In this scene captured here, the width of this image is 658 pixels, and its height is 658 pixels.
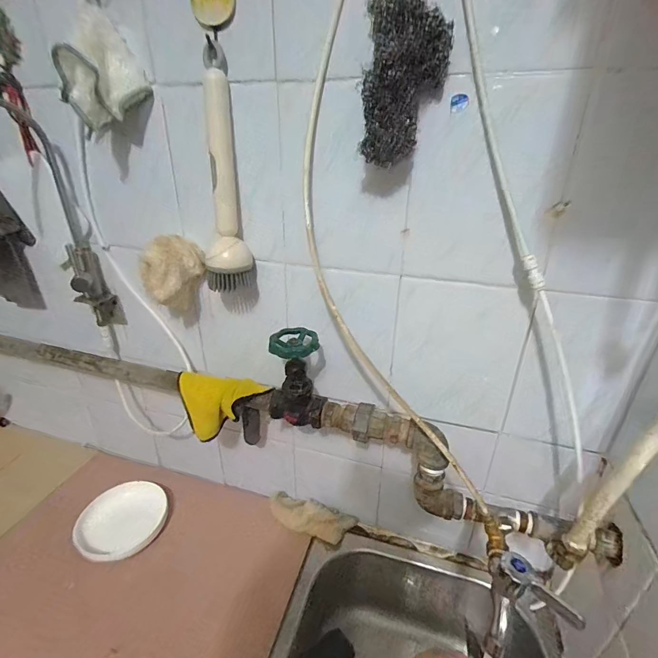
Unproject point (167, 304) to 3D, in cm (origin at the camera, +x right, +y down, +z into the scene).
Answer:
(-21.6, -3.3, 49.9)

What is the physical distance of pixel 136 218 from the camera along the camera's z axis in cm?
55.3

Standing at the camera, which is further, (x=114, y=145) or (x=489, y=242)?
(x=114, y=145)

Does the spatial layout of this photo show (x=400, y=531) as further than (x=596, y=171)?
Yes

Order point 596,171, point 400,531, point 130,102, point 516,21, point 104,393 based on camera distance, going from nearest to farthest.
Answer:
point 516,21
point 596,171
point 130,102
point 400,531
point 104,393

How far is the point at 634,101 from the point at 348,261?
300mm

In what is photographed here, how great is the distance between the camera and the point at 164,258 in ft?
1.575

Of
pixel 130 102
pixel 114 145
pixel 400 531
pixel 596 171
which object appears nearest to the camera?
pixel 596 171

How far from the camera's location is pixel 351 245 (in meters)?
0.454

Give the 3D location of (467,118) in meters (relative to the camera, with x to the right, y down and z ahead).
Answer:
(0.133, -0.204, 0.362)

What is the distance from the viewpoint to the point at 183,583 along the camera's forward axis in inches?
23.48

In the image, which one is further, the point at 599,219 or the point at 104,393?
the point at 104,393

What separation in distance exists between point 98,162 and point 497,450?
680 mm

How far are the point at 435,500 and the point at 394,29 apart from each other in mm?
490

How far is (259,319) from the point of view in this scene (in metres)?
0.552

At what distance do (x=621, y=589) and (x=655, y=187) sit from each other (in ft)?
1.357

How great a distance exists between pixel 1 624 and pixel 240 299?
576 millimetres

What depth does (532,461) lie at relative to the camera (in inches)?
19.96

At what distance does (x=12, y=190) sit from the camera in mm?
615

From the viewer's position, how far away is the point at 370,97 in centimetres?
32.3

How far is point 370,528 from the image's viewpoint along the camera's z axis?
2.159ft

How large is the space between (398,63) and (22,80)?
515 mm

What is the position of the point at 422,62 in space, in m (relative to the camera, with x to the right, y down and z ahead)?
(0.081, -0.233, 0.326)
